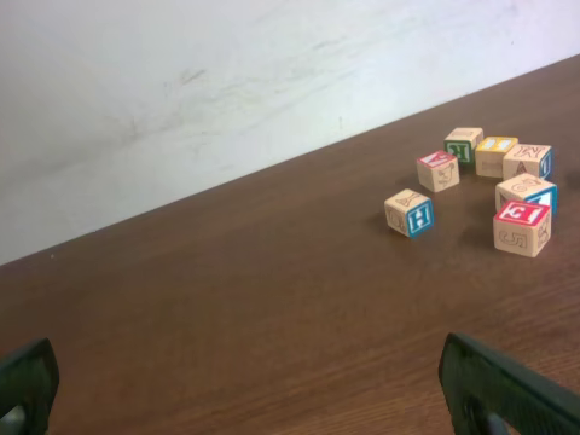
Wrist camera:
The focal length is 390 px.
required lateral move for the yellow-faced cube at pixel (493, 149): right
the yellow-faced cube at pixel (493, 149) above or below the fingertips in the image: above
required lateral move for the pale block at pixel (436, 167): right
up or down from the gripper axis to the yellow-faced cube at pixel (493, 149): down
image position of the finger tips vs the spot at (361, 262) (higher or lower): lower
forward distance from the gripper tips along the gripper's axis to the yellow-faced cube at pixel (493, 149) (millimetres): 309
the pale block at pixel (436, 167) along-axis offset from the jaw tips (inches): 12
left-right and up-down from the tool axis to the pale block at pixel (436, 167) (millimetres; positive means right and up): [189, -57]
